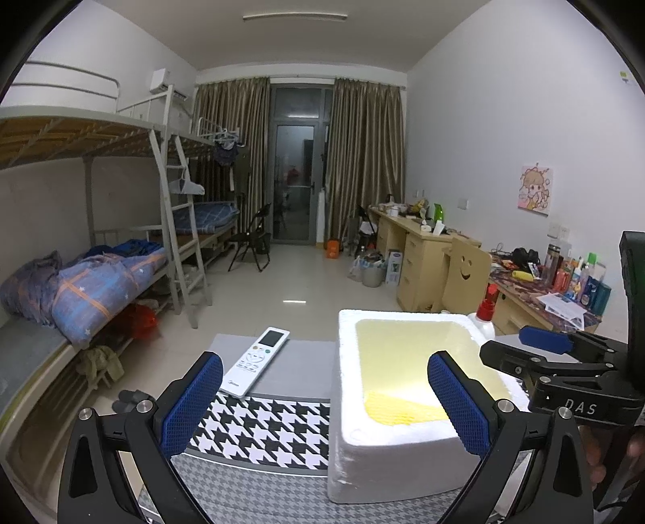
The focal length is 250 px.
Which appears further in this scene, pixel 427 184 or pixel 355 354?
pixel 427 184

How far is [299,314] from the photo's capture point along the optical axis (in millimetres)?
2001

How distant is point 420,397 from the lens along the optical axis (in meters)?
0.305

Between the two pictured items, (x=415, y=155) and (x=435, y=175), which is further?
(x=415, y=155)

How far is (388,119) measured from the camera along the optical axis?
3109 millimetres

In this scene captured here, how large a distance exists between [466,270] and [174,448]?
1.323m

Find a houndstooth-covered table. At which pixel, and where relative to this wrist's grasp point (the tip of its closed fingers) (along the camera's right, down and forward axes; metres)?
(262, 427), offset (-0.085, 0.168, 0.162)

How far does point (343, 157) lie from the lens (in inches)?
130.42

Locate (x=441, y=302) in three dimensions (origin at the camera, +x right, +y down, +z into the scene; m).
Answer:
(0.731, 0.134, 1.425)

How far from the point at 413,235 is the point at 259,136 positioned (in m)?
2.730

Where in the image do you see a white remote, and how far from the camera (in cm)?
[256,361], 39.3 cm

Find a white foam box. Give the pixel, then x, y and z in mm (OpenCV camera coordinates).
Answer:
(403, 456), at (56, 124, 137)

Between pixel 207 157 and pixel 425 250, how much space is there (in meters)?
3.364

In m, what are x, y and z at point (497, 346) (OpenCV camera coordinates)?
(0.116, 0.044, 0.133)

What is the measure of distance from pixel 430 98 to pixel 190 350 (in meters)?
3.653

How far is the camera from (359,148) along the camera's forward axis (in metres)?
3.278

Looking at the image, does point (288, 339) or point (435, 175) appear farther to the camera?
point (435, 175)

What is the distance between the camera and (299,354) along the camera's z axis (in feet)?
1.464

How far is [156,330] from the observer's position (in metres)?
1.410

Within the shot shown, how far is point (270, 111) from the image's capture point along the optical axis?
3.109 meters
